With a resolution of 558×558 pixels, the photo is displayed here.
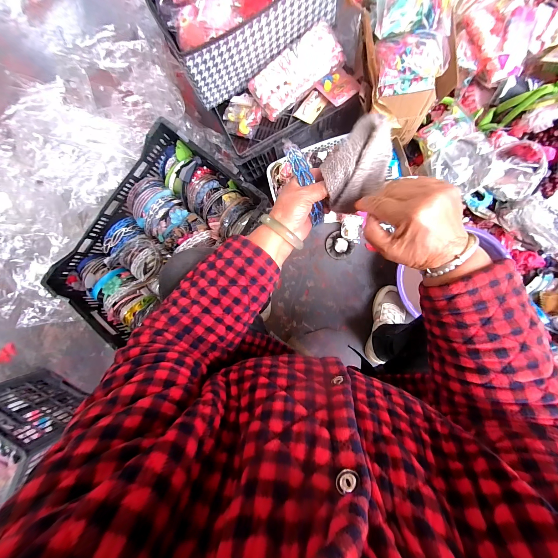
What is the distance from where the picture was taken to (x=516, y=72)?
662 millimetres

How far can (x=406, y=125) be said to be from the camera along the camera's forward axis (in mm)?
620

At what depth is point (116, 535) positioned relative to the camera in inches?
4.40

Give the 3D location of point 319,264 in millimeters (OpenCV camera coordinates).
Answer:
(140, -51, 806)

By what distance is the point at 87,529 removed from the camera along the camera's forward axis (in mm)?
110

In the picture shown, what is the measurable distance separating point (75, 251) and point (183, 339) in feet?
2.278

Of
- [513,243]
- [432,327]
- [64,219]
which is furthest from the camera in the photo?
[64,219]

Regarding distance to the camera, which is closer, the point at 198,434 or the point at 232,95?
the point at 198,434

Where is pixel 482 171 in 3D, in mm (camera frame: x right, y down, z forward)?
(569, -300, 656)

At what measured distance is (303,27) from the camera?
576mm

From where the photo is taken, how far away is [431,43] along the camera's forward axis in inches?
19.49

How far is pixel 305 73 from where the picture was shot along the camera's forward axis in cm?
57.5

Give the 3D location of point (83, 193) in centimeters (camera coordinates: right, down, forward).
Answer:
(-57.4, -25.2, 69.2)

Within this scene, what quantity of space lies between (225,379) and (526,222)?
2.719ft

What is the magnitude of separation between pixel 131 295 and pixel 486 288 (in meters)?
0.828

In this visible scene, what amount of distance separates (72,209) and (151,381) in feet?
3.006

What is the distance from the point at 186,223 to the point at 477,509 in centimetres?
73.3

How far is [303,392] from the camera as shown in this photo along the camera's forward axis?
231 millimetres

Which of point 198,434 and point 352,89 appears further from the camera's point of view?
point 352,89

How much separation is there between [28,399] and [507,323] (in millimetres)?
1332

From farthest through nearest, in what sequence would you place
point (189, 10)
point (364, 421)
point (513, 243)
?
1. point (513, 243)
2. point (189, 10)
3. point (364, 421)

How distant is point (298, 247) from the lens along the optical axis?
341 millimetres

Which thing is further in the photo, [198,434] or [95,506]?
[198,434]
